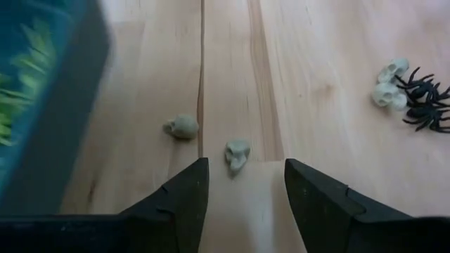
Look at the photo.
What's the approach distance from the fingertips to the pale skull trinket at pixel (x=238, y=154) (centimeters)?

1.0 centimeters

